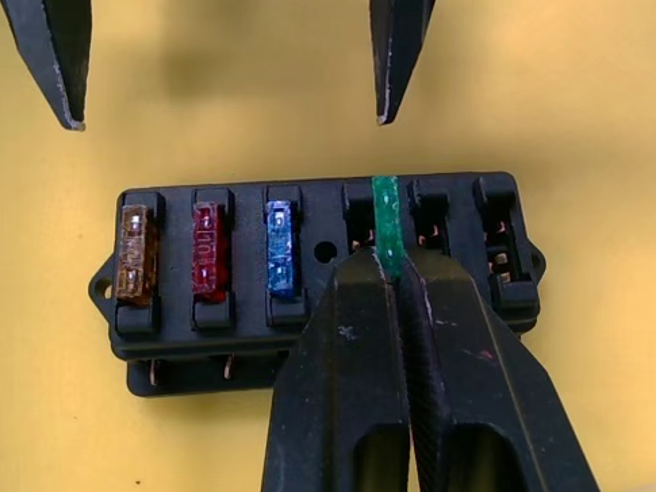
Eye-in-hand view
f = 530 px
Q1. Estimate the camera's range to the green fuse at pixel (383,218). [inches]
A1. 4.0 inches

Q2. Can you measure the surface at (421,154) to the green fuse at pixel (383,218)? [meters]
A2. 0.051 meters

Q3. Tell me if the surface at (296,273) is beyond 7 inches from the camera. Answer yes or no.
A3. No

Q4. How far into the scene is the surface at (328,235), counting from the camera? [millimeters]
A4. 111 millimeters

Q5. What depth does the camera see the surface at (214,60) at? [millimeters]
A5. 154 millimeters

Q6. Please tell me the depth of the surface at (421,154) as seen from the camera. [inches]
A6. 5.8 inches

